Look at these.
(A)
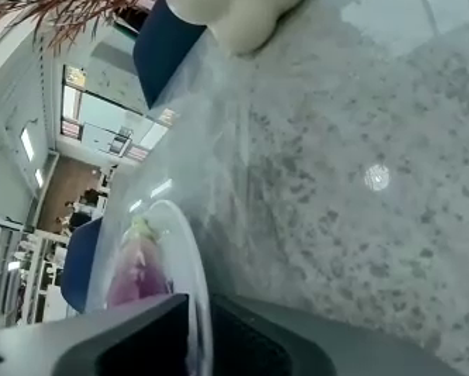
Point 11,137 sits 230 cm from the camera.
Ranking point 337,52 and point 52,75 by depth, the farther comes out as point 52,75.
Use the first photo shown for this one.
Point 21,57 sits 166 cm from the camera.
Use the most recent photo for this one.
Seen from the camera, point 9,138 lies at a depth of 219 cm.
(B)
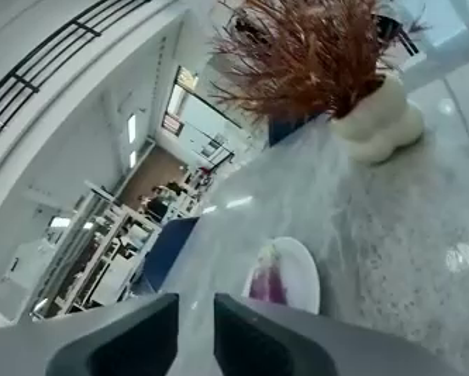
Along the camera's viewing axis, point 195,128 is 489 cm out.
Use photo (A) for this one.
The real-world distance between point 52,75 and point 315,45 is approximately 515 cm.
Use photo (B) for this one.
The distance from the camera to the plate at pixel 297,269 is 25 cm.
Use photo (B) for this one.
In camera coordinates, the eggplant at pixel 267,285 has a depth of 23 cm.
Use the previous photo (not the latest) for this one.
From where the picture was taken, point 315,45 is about 11 cm away.
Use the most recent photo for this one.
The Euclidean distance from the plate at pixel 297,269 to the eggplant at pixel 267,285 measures 5 cm.
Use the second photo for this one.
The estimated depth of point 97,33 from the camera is 234 cm.
